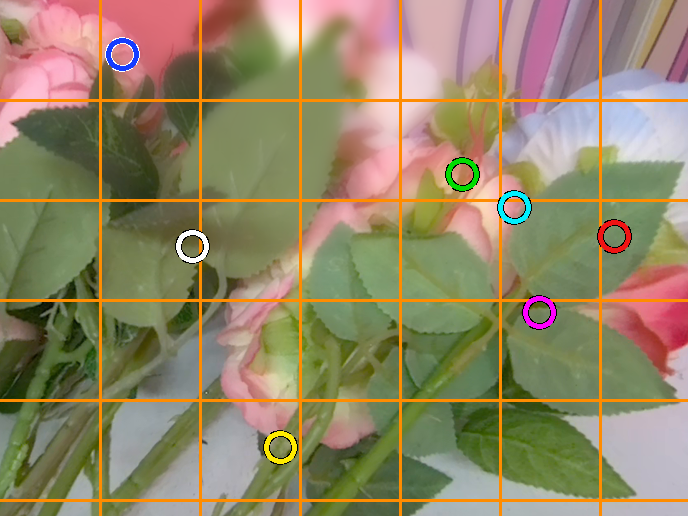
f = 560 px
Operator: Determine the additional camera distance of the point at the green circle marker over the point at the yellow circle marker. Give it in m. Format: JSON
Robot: {"value_m": 0.047}
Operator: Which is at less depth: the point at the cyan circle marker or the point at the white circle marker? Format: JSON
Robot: {"value": "point at the white circle marker"}
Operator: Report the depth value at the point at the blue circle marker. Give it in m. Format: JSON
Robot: {"value_m": 0.263}
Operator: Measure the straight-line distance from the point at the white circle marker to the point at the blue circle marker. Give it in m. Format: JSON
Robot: {"value_m": 0.153}
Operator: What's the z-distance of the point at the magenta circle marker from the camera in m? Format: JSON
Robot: {"value_m": 0.193}
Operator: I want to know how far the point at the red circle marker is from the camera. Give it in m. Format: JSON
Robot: {"value_m": 0.207}
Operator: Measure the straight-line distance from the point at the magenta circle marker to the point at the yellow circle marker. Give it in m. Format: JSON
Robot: {"value_m": 0.094}
